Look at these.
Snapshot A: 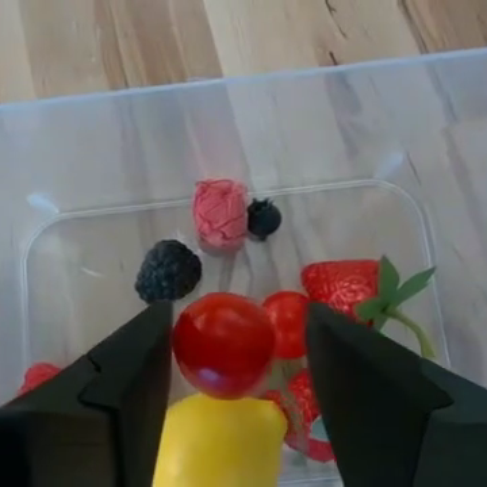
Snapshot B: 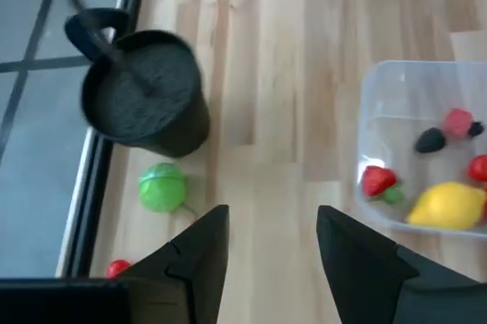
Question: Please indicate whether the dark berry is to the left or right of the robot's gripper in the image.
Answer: right

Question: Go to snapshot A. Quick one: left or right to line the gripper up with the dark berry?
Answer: left

